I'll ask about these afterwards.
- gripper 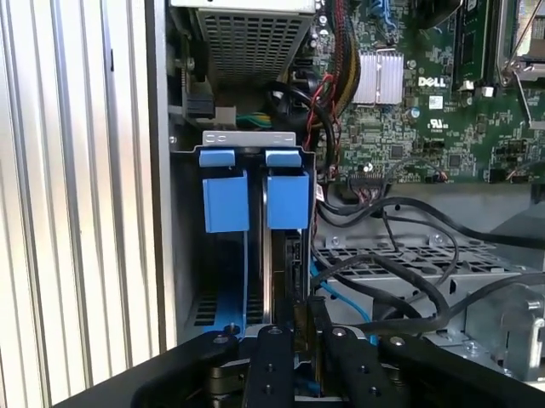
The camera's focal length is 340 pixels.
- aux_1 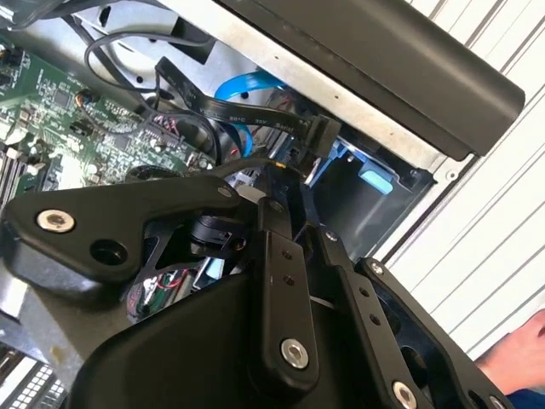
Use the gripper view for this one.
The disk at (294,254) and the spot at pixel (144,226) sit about 19.6 cm from each other.
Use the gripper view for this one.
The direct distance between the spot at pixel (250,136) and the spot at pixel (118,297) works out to 24.5 cm.
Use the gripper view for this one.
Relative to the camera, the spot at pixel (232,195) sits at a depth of 16.1 cm.
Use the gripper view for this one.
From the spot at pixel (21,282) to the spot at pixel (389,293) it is 32.1 cm.
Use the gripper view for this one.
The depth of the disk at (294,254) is 17.3 cm.
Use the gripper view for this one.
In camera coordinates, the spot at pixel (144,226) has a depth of 31.8 cm.
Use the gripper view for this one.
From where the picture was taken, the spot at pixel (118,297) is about 32.2 cm away.
